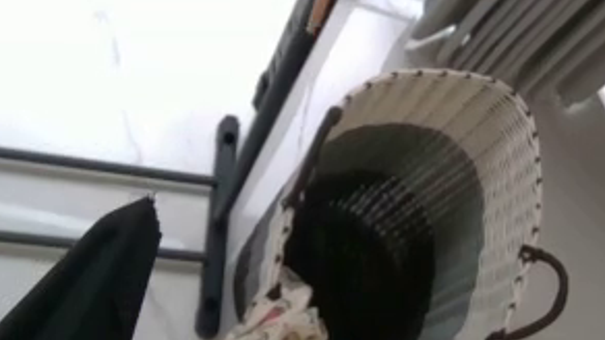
Could you estimate how far the spot at pixel (137, 148) is from the camera in metres? A rough figure will do.
The spot at pixel (137, 148) sits about 1.2 metres away.
Report the depth value at the spot at pixel (601, 38). Use metres. A rough figure will do.
It's 1.3 metres away.
Tell me the distance from the camera to the spot at pixel (409, 318). Use metres. A rough figure will do.
1.1 metres or so.
